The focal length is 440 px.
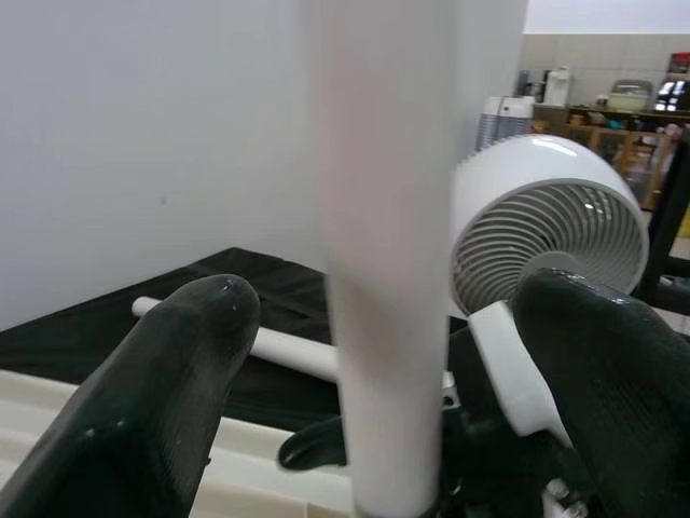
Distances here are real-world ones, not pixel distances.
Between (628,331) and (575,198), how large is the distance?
1.734ft

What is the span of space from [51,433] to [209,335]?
0.025m

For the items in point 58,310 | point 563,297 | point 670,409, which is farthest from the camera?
point 58,310

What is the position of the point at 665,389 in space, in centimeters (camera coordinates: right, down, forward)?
(4.5, 1.9, 6.1)

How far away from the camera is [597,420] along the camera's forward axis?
0.073m

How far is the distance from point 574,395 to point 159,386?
0.232 feet

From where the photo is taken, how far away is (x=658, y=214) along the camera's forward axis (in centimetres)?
75.3

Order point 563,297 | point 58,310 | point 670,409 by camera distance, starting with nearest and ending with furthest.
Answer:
point 670,409
point 563,297
point 58,310

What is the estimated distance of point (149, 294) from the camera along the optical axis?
0.600 m

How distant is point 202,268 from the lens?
0.697 metres

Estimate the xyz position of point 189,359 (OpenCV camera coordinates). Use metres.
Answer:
(-0.025, 0.016, 0.068)

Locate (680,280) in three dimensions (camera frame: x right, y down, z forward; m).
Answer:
(0.608, 0.040, 0.782)

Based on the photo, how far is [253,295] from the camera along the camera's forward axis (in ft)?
0.324

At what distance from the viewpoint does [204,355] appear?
0.072 meters

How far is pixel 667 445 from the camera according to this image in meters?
0.060

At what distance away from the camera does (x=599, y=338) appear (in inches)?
2.86

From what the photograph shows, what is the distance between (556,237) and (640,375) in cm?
55.0

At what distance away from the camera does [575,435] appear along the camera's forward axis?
7.9 cm

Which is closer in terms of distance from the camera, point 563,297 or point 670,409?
point 670,409

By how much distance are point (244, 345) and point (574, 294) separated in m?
0.066
